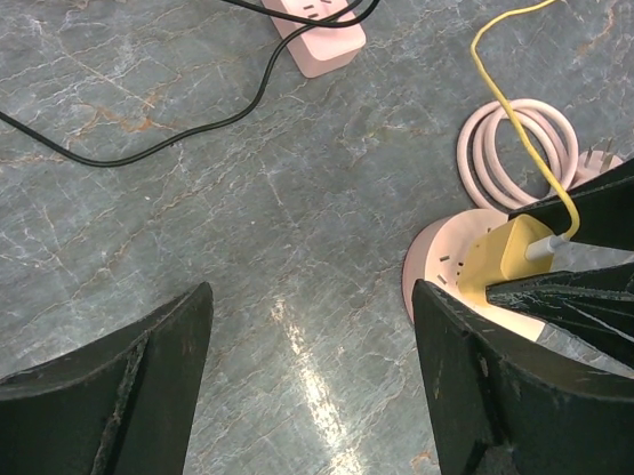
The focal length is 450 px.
how far apart the stone-pattern table near (232, 216) and the round pink socket near (442, 263)
(Unit: cm) Reply in plain English. -> The estimated distance from the round pink socket near (442, 263) to the stone-pattern table near (232, 216) is 13.4 centimetres.
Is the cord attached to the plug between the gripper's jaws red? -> No, it's yellow.
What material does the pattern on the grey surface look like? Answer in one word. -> Stone
is the stone-pattern table near (232, 216) behind the spot at pixel (576, 119) depth-wise
(yes/no) -> no
What's the distance to the round pink socket near (442, 263) from the camera position? (Unit: cm) Reply in plain English. -> Along the camera's viewing axis, the round pink socket near (442, 263) is 28.2 centimetres out.
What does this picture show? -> A black gripper holds a yellow plug at a round pink socket on a grey stone-patterned surface, with a coiled pink cord, a black cable and another pink block nearby.
